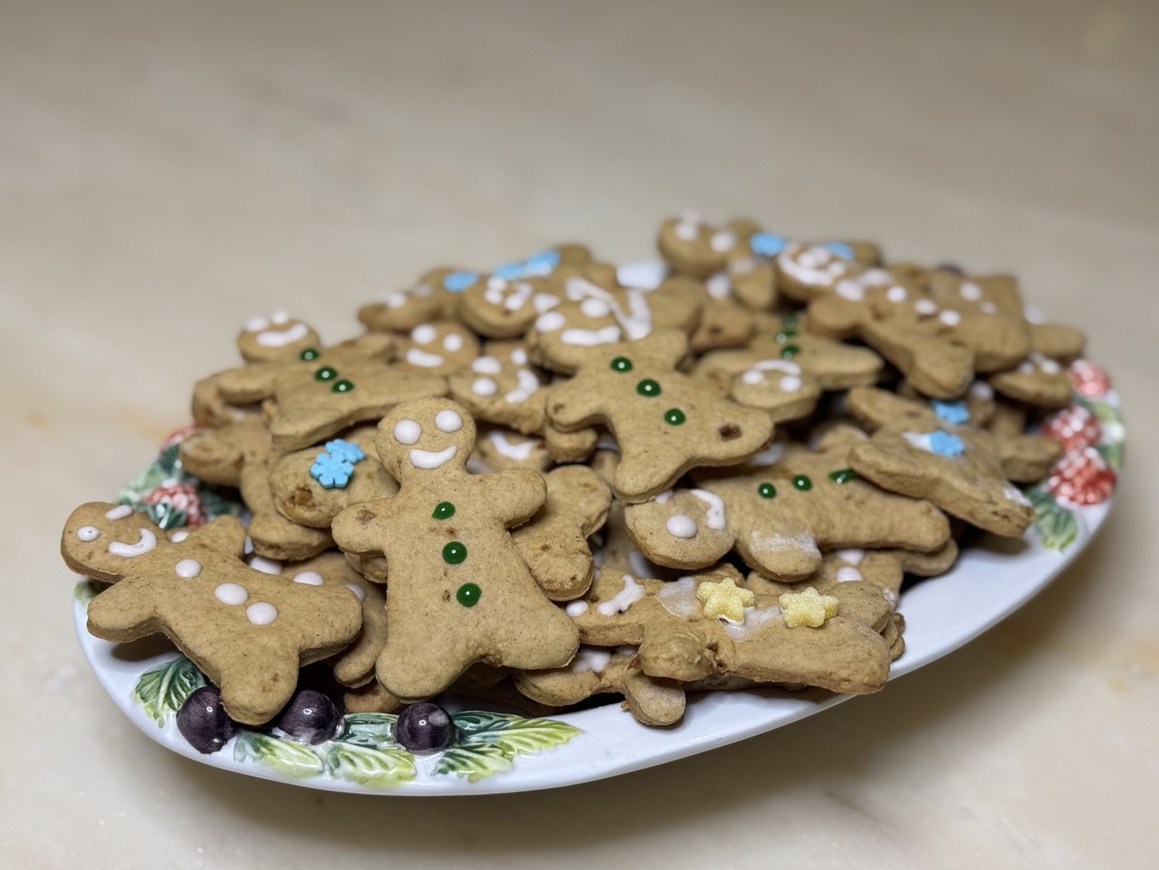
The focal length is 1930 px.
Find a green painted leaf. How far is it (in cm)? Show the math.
Location: (528, 736)
Opposite edges: (470, 740), (579, 731)
Span in pixels = √((579 − 470)² + (740 − 731)²) = 109 px
True span ≈ 3.4 cm
Depth = focal length × true span / span in pixels = 1930 × 3.4 / 109 = 60.2 cm
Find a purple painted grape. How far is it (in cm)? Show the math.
Location: (205, 720)
Opposite edges: (197, 689), (214, 752)
Span in pixels = √((214 − 197)² + (752 − 689)²) = 65 px
True span ≈ 2.0 cm
Depth = focal length × true span / span in pixels = 1930 × 2.0 / 65 = 59.4 cm
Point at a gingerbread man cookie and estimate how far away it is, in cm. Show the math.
Location: (451, 557)
Opposite edges: (412, 401), (479, 659)
Span in pixels = √((479 − 412)² + (659 − 401)²) = 267 px
True span ≈ 8.4 cm
Depth = focal length × true span / span in pixels = 1930 × 8.4 / 267 = 60.7 cm
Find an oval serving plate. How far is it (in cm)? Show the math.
Location: (600, 726)
Opposite edges: (138, 726), (1096, 531)
Span in pixels = √((1096 − 138)² + (726 − 531)²) = 978 px
True span ≈ 31.0 cm
Depth = focal length × true span / span in pixels = 1930 × 31.0 / 978 = 61.2 cm
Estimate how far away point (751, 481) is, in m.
0.668
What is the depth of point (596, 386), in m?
0.672
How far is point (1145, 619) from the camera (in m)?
0.776
